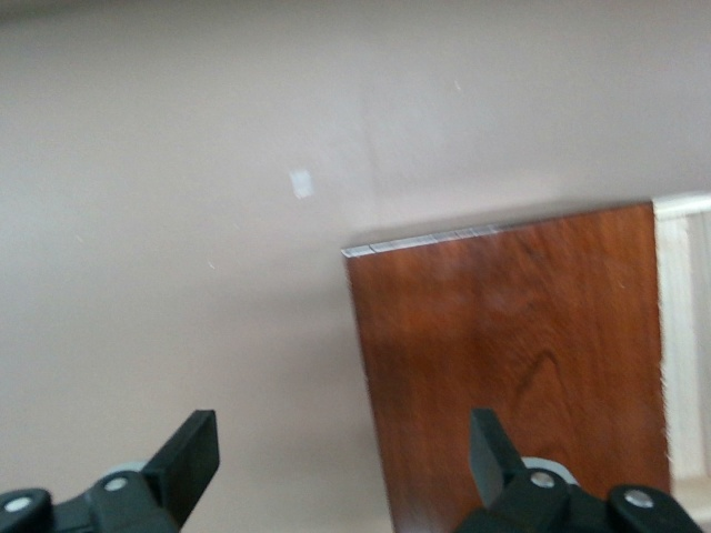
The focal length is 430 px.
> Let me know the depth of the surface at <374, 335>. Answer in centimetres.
About 37 cm
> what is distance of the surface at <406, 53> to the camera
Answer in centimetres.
About 53 cm
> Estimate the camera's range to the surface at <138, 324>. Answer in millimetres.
About 597 mm
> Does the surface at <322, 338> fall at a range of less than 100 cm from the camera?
Yes
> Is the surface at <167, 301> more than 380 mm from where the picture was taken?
Yes
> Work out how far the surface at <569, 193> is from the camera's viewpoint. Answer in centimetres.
About 54 cm
